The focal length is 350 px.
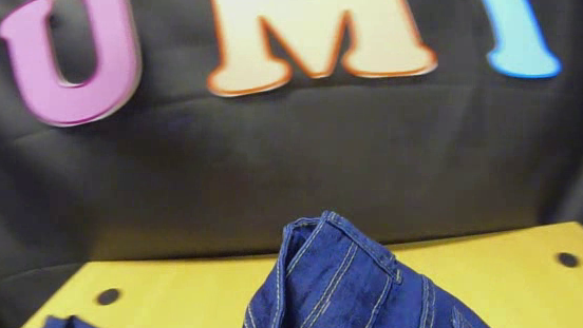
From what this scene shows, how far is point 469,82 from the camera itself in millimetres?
506

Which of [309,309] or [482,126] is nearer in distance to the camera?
[309,309]

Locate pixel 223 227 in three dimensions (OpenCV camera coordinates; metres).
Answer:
(-0.114, 0.119, 0.550)

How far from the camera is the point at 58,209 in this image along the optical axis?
482 mm

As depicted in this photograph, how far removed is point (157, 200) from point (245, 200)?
0.470 feet

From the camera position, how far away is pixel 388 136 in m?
0.526

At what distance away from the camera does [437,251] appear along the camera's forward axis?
0.578m

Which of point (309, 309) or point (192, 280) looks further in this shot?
point (192, 280)

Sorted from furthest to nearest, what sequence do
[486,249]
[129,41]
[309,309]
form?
[486,249] > [129,41] > [309,309]

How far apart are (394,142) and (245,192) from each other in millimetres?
256

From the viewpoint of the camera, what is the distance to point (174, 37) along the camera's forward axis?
16.48 inches

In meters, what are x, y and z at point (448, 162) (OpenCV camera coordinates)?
(0.276, -0.012, 0.555)

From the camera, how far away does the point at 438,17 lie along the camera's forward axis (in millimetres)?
457

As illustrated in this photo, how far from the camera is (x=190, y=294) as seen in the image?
18.25 inches

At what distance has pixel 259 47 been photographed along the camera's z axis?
0.446 meters

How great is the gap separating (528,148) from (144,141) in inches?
27.61

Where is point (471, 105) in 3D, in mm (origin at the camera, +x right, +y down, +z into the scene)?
(310, -126, 524)

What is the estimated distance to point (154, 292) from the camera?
1.535ft

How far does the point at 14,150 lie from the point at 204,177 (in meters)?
0.327

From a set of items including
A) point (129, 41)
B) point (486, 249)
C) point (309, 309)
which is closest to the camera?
point (309, 309)

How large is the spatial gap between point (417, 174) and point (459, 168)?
8.9 cm

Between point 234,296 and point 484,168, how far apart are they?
0.511 metres

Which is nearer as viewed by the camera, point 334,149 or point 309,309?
point 309,309
